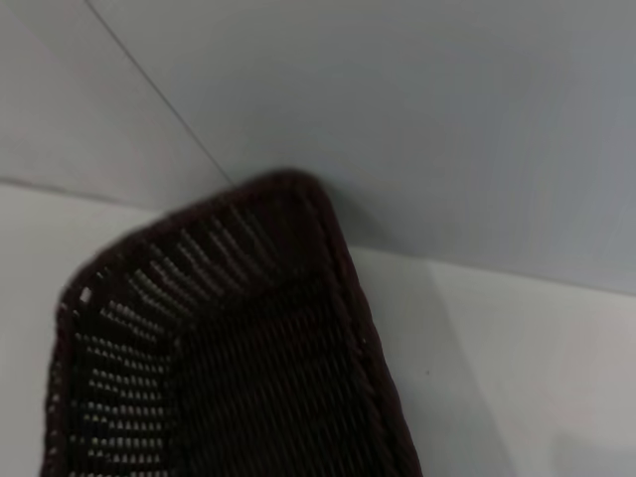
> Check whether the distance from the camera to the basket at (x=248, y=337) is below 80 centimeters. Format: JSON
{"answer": true}
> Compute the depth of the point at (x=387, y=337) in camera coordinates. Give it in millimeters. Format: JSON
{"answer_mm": 417}
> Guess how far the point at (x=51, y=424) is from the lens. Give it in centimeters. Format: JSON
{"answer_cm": 37.2}
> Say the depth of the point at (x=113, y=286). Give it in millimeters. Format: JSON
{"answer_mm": 422}
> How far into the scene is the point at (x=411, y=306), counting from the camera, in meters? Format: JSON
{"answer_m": 0.423}
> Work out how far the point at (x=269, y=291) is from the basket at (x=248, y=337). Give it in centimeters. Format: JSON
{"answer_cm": 3.8}
